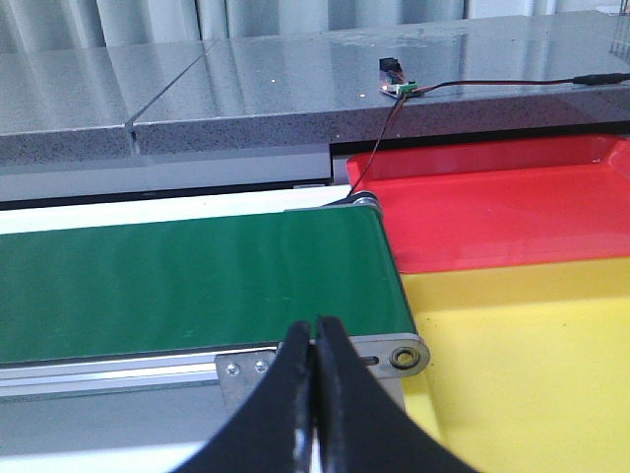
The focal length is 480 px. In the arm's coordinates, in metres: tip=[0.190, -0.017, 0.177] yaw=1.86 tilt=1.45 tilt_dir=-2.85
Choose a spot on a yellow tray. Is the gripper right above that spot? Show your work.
Yellow tray: pixel (524, 386)
Going straight down, the gripper lands: below the image
Offset right in the image ~ 0.117 m
Offset up in the image ~ 0.137 m
Image right, in the arm's axes = (cos(yaw), sin(yaw)) = (cos(1.86), sin(1.86)) = (-0.285, 0.958)
Image up, in the arm's axes = (-sin(yaw), cos(yaw)) = (-0.958, -0.285)
Move = offset right * image right + offset up * image up = 0.117 * (-0.285, 0.958) + 0.137 * (-0.958, -0.285) = (-0.165, 0.073) m
Goal = tip + move = (0.190, -0.017) + (-0.165, 0.073) = (0.025, 0.056) m
Distance to move = sqrt((-0.165)**2 + 0.073**2) = 0.180 m
Lined up (within 0.02 m)? 0.180 >= 0.02, so no
